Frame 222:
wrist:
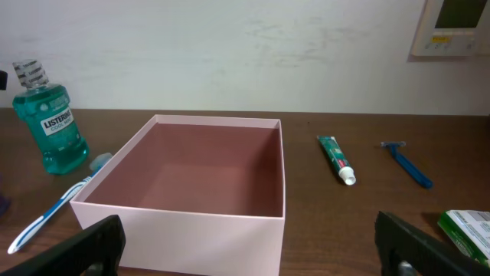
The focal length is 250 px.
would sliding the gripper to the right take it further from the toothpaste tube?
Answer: no
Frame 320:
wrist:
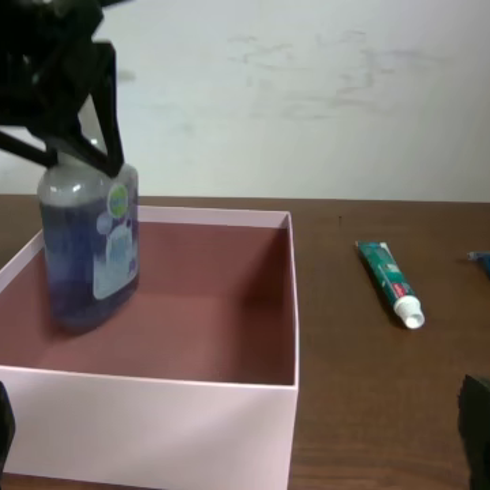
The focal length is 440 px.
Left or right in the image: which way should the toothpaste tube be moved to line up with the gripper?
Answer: left
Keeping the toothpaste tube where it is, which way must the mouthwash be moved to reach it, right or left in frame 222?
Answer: right
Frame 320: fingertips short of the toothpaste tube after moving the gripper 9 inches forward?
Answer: yes
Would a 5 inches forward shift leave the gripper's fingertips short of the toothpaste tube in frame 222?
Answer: yes
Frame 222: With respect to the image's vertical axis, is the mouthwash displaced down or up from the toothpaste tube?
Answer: up
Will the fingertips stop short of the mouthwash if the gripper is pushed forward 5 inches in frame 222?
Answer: yes
